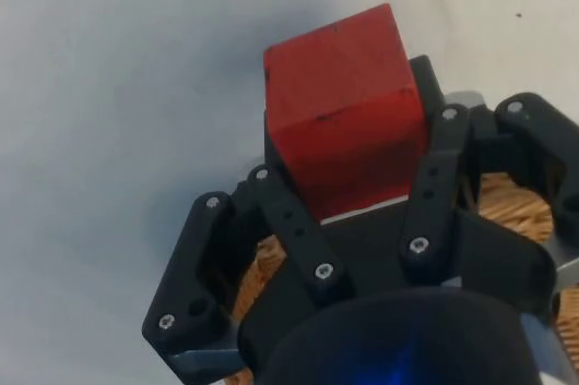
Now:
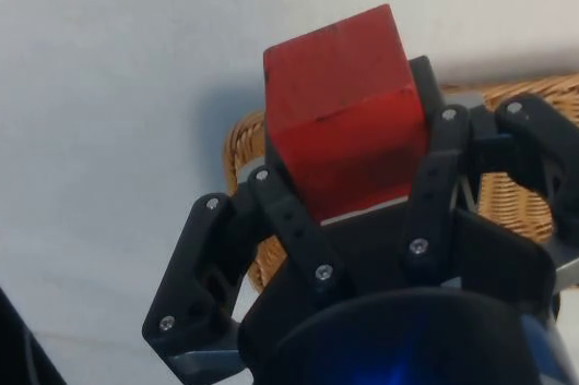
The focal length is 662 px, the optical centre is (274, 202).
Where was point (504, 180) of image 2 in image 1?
hidden
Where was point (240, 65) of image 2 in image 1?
[210, 162]
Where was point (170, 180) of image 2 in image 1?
[134, 287]
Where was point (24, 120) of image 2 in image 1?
out of view
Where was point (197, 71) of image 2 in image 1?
[155, 170]
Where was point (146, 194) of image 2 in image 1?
[106, 303]
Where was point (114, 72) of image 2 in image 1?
[50, 176]
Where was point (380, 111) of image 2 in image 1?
moved
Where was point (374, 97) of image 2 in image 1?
moved
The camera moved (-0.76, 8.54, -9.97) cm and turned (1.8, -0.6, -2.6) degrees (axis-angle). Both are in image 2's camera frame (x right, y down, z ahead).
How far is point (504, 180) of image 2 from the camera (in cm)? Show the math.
Match in image 1: hidden, so can't triangulate
Estimated depth ≈ 52.3 cm
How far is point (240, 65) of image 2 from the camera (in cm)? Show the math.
Match in image 1: (210, 162)
Lens distortion: small
Corrected for the turn = (210, 162) rotated by (-1.8, 0.6, 2.6) degrees = (218, 180)
Shift in y = 180 − 65 = 115 px
Pixels from centre = 180 − 202 = -22 px
Depth = (focal length × move down − pixels from centre × move ahead) ÷ shift = (662 × 8.54 − (-22) × (-9.97)) ÷ 115 = (5653.48 − 219.34) ÷ 115 = 5434.14 ÷ 115 = 47.3 cm
